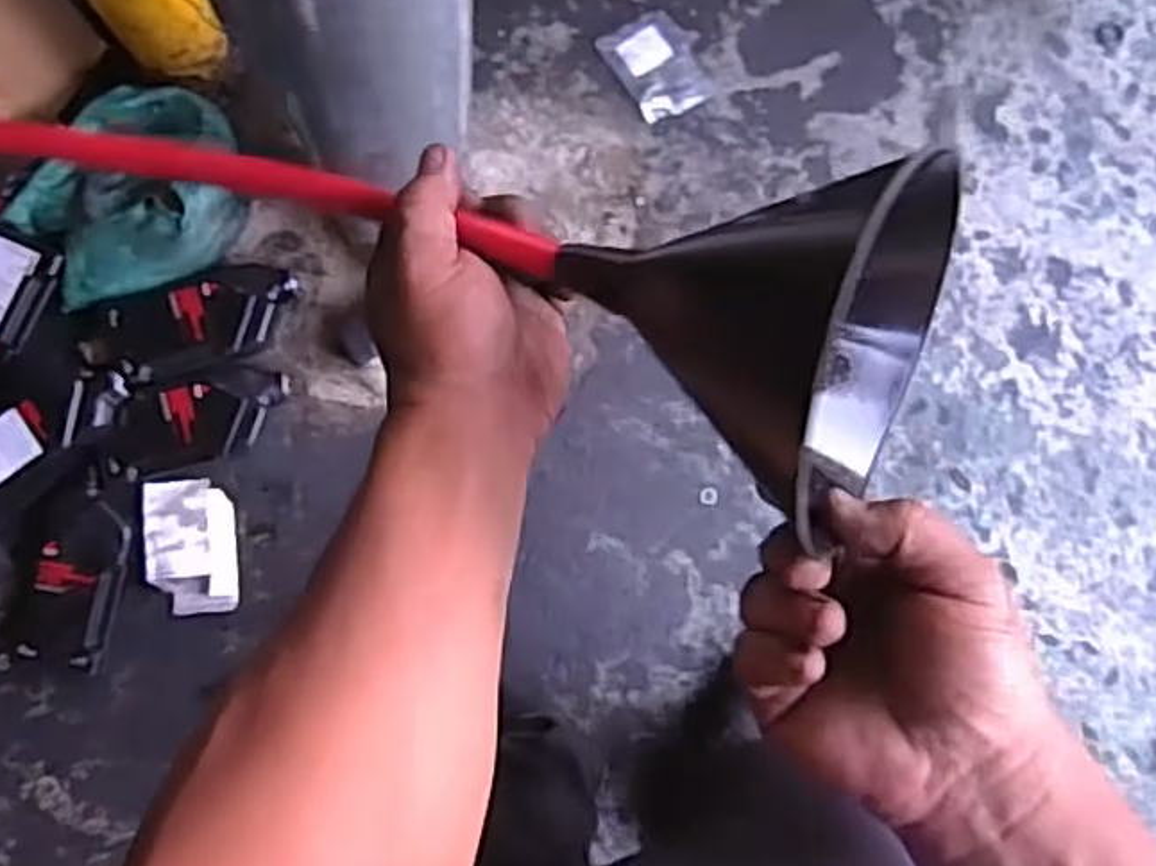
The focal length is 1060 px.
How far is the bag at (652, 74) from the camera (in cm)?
139.5
